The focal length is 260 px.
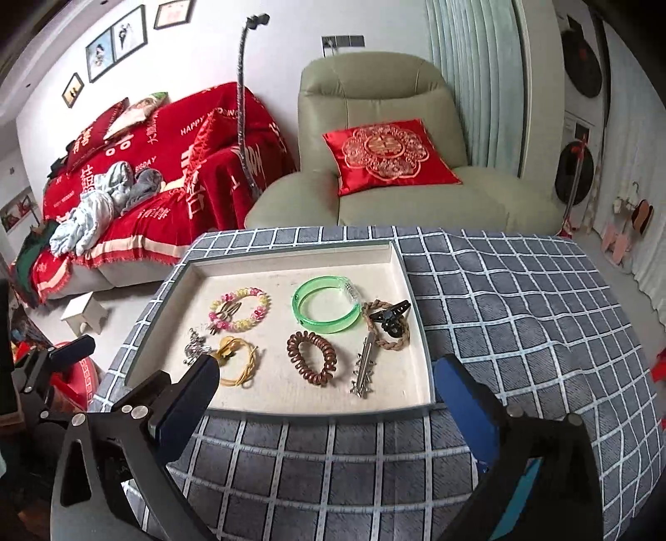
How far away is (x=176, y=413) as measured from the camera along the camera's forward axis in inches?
2.61

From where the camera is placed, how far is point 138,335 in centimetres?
28.1

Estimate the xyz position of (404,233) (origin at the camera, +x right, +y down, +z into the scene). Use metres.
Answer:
(0.122, -0.080, 0.383)

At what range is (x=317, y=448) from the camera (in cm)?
17.6

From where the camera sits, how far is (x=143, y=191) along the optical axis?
1106mm

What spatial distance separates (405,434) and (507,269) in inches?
10.45

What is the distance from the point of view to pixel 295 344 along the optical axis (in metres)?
0.233

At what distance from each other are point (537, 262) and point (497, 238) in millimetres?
82

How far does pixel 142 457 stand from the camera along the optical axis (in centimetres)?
4.2

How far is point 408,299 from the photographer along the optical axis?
0.831ft

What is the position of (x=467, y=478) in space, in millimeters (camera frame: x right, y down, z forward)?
(110, 151, 133)

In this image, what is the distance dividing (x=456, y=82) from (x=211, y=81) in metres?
1.464

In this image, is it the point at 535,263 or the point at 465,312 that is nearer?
the point at 465,312

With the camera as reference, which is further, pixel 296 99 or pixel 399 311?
pixel 296 99

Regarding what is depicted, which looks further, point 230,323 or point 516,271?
point 516,271

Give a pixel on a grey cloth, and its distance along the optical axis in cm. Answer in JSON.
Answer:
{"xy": [520, 316], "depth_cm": 23.1}

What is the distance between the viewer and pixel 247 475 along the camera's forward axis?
0.521 ft

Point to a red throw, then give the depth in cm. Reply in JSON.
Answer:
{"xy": [175, 175], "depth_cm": 122.1}

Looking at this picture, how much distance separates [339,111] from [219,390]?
114.2 cm
